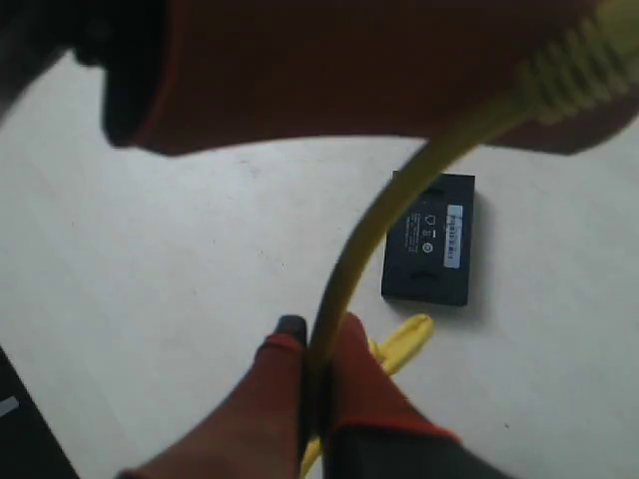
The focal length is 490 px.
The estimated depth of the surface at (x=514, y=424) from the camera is 299 mm.
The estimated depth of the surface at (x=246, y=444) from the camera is 66 mm.
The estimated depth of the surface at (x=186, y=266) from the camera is 356 mm.
